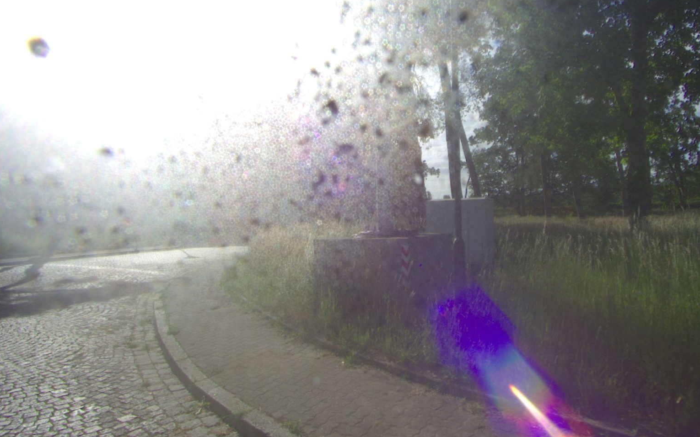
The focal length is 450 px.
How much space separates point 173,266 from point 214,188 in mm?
32046

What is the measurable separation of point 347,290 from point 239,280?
3.75 meters

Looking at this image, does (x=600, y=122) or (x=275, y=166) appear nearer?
(x=600, y=122)

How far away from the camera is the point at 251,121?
21.7 metres

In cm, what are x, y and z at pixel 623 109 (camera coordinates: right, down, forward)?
(899, -344, 1415)

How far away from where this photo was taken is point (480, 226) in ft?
24.4

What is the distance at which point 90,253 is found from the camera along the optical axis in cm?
2094

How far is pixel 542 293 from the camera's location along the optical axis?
14.3 feet

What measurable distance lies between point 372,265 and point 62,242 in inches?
861

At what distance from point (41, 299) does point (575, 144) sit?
15.5m

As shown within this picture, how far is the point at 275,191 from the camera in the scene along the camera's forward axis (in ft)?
175

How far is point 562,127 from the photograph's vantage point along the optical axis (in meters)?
15.5

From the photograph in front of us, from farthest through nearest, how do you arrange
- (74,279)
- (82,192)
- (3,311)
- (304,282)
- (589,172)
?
(82,192), (589,172), (74,279), (3,311), (304,282)

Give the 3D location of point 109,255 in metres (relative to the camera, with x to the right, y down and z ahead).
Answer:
(-10.30, 1.53, 20.13)

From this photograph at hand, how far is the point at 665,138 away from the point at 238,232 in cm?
2514

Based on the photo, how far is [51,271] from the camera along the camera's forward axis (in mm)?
14182

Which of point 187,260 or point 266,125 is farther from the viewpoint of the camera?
point 266,125

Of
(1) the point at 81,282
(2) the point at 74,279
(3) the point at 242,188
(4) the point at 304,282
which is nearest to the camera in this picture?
(4) the point at 304,282

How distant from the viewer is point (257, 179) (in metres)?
50.8

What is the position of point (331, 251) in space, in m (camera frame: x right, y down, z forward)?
(-0.22, 0.40, 5.79)

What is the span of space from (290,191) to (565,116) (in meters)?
43.0

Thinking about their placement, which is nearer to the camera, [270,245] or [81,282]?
[270,245]

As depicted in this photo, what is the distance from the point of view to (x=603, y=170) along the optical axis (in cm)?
1642
